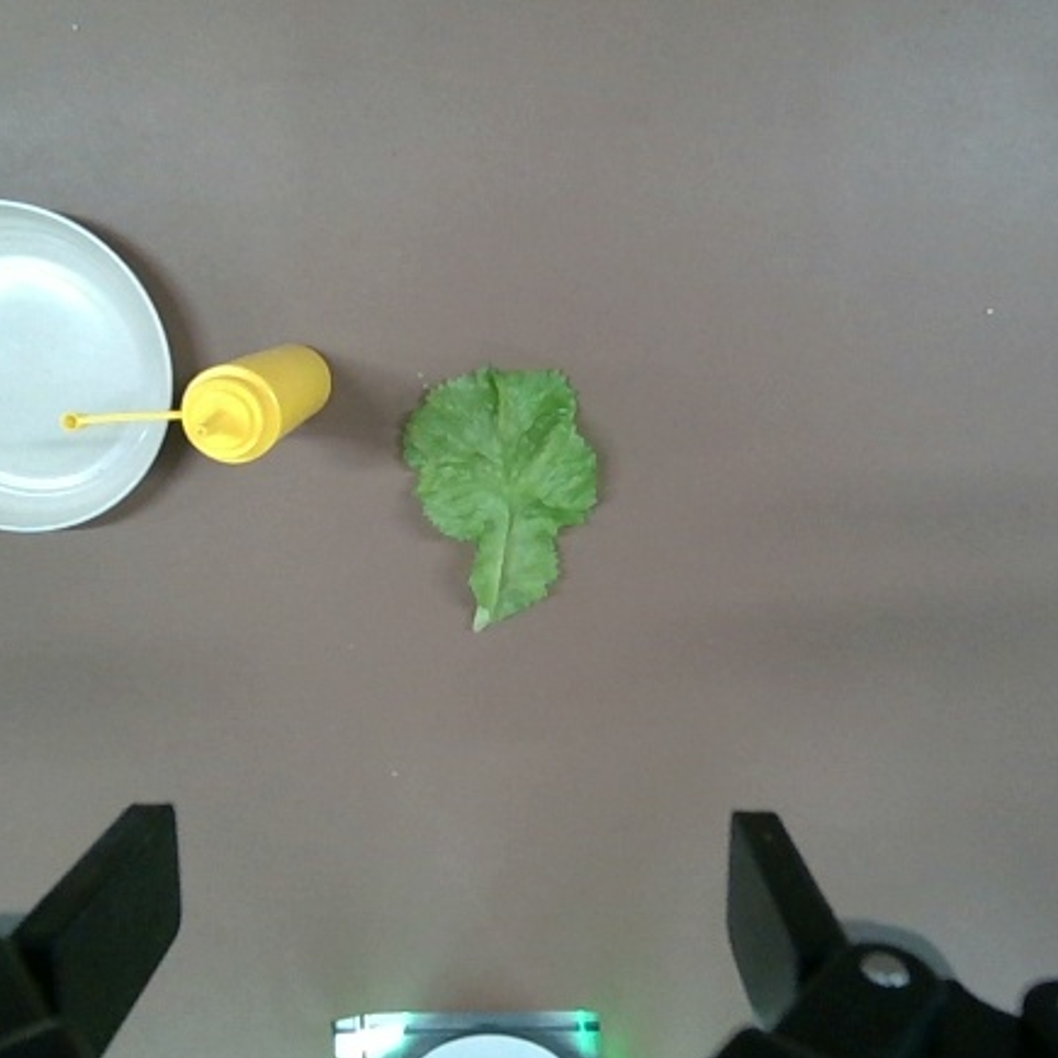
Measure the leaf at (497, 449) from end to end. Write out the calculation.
True size ~ 14.0 cm
Edge pixels: (466, 375), (553, 579)
Size in the image = sqrt((553 - 466)**2 + (579 - 375)**2) = 222 px
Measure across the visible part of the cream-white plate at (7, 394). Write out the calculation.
True size ~ 19.7 cm
Edge pixels: (7, 203), (7, 529)
Size in the image = 529 - 203 = 326 px
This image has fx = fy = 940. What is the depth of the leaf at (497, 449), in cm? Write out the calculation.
Distance from the camera = focal length * true size / size in the image = 940 * 14.0 / 222 = 59.3 cm
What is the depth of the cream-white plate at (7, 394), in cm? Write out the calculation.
Distance from the camera = focal length * true size / size in the image = 940 * 19.7 / 326 = 56.8 cm
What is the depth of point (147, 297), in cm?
55.0
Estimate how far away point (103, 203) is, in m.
0.56
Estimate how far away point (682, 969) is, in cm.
68.1
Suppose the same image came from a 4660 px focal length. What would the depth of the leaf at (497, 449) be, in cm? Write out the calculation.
Distance from the camera = focal length * true size / size in the image = 4660 * 14.0 / 222 = 293.9 cm
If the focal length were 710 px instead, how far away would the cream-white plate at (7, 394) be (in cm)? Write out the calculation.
Distance from the camera = focal length * true size / size in the image = 710 * 19.7 / 326 = 42.9 cm
